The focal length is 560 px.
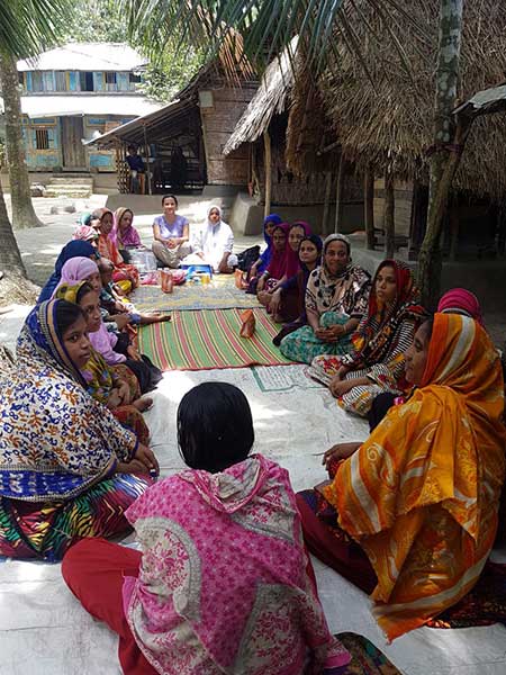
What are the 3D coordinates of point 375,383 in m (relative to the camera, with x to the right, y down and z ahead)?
(0.78, 0.29, 3.57)

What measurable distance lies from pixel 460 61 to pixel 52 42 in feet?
16.4

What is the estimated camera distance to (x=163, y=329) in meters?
5.39

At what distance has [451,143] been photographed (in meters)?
3.82

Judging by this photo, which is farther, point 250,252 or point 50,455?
point 250,252

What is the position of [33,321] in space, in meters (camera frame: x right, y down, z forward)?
(-0.87, -0.06, 2.21)

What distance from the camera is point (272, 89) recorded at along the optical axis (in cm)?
955

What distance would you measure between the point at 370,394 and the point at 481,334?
1.56m

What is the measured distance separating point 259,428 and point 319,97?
4981 millimetres

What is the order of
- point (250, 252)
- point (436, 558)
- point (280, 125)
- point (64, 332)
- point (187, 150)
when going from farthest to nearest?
1. point (187, 150)
2. point (280, 125)
3. point (250, 252)
4. point (64, 332)
5. point (436, 558)

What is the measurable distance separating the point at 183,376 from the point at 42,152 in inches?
813

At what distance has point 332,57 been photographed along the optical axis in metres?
5.93

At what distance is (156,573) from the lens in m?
1.34

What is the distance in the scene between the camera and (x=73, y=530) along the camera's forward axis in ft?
7.13

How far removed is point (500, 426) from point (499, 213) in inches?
224

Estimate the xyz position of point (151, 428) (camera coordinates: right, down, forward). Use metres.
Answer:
(-0.63, 0.56, 3.42)

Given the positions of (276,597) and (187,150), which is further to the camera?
(187,150)

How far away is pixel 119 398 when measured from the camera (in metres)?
3.20

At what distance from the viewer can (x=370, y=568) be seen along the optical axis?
2.07 m

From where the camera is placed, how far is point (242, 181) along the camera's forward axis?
581 inches

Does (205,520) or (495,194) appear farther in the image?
(495,194)

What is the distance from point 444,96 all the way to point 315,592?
3455mm

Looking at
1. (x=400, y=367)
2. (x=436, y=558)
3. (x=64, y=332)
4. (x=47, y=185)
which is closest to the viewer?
(x=436, y=558)
